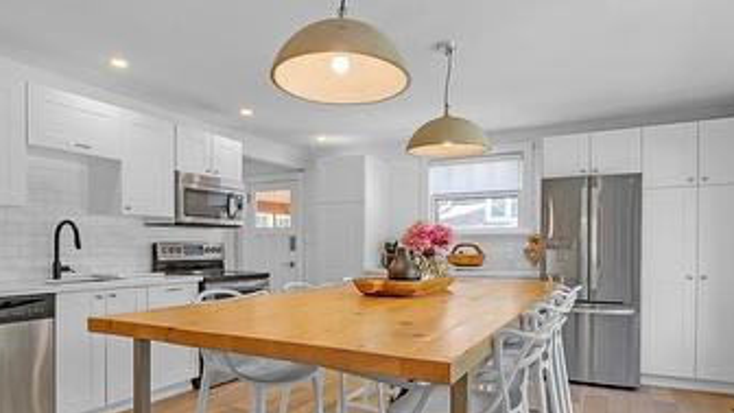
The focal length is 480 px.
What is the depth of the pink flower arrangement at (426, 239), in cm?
256.9
